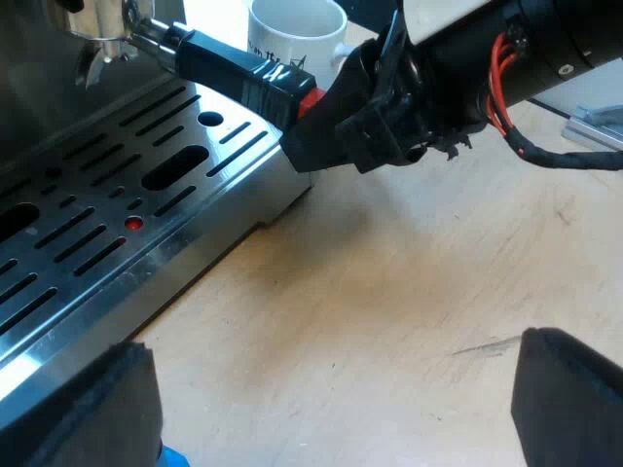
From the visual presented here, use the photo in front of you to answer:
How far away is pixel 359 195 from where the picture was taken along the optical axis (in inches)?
19.34

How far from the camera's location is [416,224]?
477mm

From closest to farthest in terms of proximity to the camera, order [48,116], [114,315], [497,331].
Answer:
[114,315] → [48,116] → [497,331]

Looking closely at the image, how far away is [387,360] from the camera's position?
387mm

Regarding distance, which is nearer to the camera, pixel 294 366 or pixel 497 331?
pixel 294 366

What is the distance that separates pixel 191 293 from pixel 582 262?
1.005 ft

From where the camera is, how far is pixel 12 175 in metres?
0.372

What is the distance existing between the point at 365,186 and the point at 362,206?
0.026 m

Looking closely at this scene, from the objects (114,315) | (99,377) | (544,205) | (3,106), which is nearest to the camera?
(99,377)

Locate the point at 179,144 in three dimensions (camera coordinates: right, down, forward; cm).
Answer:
(-9.8, -7.3, 41.4)

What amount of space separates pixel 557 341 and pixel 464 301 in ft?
1.084

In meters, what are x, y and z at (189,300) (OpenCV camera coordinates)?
(-0.087, 0.035, 0.397)

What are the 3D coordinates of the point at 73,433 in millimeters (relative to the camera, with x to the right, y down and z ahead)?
(-35, 26, 84)

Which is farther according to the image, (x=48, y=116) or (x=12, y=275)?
(x=48, y=116)

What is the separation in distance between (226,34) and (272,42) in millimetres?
183

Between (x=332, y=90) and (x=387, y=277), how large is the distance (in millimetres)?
198

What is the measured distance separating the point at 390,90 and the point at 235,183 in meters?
0.188

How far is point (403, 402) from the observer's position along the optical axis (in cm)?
36.9

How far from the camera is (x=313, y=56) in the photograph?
0.474 m

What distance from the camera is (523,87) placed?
0.797 feet

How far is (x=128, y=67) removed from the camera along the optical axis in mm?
427

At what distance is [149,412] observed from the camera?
0.374 feet

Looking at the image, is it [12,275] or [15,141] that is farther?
[15,141]
